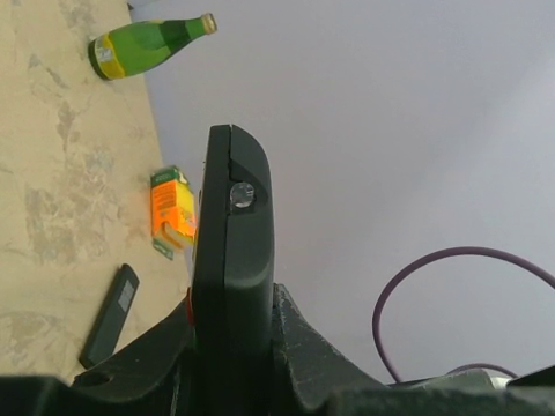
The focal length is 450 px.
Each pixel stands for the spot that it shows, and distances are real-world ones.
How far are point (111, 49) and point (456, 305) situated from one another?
686 mm

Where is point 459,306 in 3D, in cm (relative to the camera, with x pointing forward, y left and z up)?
(77.6, -31.3, -17.0)

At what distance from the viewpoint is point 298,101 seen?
836mm

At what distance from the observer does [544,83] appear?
0.77 meters

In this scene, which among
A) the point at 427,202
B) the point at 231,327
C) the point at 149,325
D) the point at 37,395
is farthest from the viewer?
the point at 427,202

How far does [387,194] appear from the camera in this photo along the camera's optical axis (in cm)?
80.3

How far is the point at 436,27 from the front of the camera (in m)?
0.80

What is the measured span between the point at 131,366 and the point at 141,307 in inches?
22.67

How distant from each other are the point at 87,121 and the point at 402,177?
1.708 ft

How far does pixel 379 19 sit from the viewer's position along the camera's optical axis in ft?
2.69

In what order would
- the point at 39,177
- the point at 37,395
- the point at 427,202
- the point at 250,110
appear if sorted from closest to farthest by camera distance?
1. the point at 37,395
2. the point at 39,177
3. the point at 427,202
4. the point at 250,110

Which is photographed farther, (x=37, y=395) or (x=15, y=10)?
(x=15, y=10)

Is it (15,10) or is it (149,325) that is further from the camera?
(149,325)

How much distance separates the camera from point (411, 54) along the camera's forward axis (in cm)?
80.7

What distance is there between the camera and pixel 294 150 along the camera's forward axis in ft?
2.73

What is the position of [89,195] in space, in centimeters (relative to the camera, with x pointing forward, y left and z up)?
(55.8, 23.5, 1.5)

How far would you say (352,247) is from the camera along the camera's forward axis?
81.0cm

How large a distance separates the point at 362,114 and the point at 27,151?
1.823 feet

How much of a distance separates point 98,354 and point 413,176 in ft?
1.89

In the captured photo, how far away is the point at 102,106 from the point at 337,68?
419 mm

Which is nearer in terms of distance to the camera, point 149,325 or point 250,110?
point 149,325

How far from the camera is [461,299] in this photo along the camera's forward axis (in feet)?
2.54

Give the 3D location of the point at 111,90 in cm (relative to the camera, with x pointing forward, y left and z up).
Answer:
(69.0, 25.6, 18.1)
